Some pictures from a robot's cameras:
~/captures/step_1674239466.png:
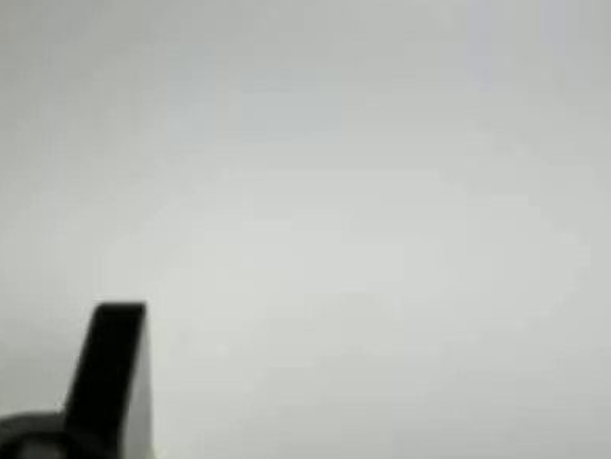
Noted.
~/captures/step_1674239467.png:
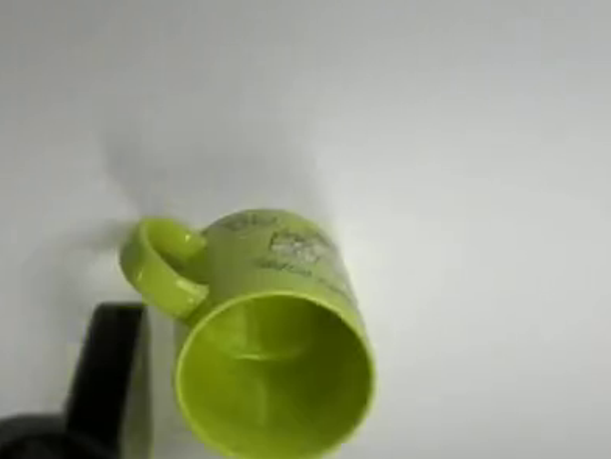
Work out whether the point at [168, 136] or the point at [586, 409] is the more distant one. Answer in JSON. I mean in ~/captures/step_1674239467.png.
{"estimate": "point at [586, 409]"}
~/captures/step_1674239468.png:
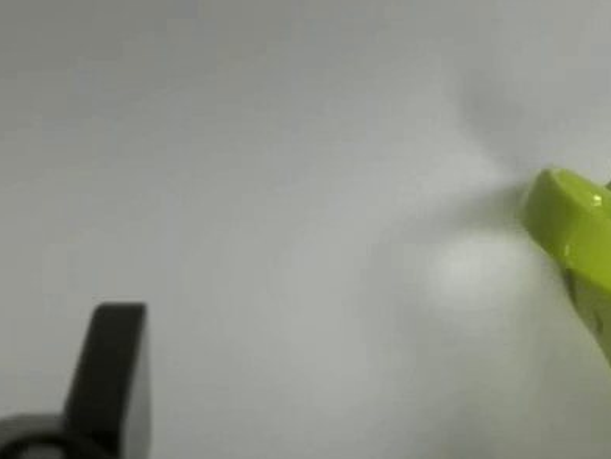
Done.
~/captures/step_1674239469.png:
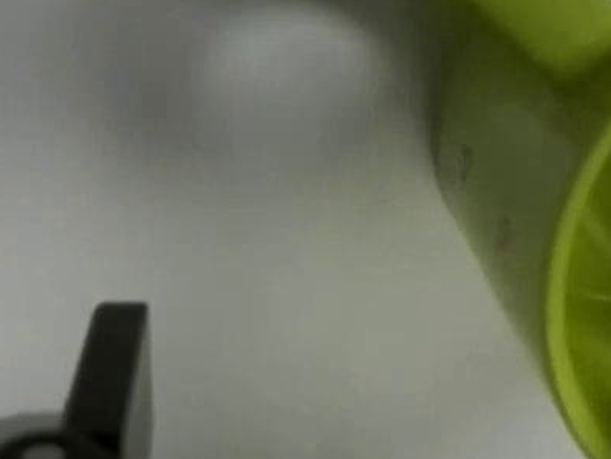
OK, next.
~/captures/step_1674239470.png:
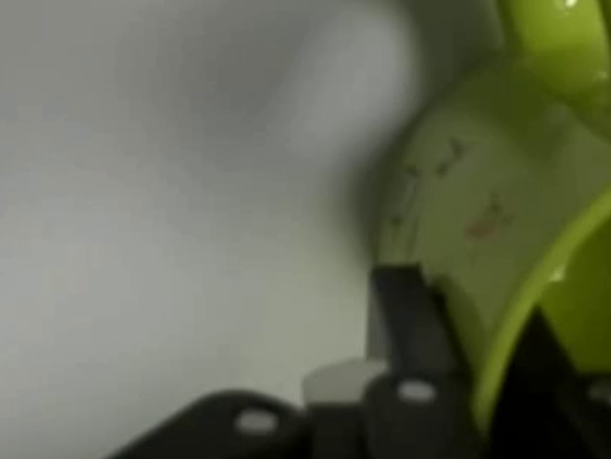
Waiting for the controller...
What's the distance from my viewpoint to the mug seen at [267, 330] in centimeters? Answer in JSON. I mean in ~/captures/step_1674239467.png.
{"estimate_cm": 55.9}
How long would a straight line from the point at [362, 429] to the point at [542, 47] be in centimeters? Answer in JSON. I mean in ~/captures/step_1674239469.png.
{"estimate_cm": 11.8}
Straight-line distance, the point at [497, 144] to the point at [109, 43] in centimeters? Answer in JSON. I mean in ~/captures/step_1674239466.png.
{"estimate_cm": 19.6}
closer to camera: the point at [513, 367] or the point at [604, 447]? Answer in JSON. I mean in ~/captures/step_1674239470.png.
{"estimate": "point at [604, 447]"}
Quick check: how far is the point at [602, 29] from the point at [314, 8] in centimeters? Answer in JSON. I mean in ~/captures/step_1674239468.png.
{"estimate_cm": 9.1}
